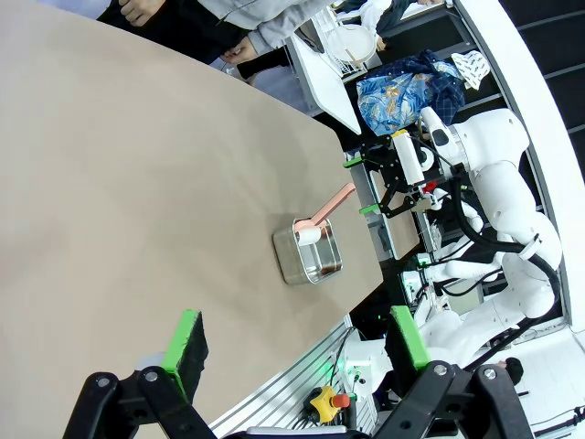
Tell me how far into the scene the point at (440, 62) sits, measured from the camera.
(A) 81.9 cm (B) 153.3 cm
B
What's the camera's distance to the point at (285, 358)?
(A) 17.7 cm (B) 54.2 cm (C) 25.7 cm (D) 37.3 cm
B
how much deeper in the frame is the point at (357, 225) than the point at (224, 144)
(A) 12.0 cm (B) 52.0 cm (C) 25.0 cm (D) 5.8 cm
B
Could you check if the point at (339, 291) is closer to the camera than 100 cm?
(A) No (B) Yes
B
